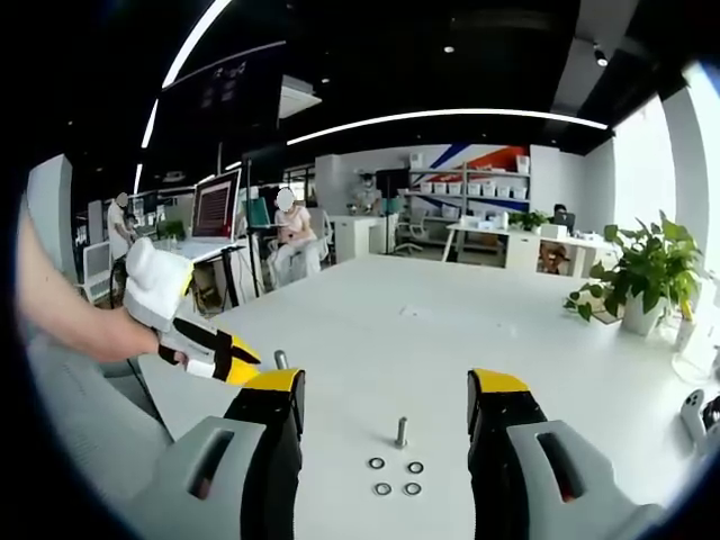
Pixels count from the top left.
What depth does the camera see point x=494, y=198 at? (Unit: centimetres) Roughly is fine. About 535 centimetres.
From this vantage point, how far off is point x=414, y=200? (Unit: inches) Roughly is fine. About 238 inches.
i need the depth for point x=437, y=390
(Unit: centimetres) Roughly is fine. About 34 centimetres.
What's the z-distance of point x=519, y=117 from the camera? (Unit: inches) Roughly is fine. About 149 inches.
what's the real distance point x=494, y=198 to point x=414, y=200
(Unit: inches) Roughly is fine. About 83 inches.
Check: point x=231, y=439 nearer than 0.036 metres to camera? No.
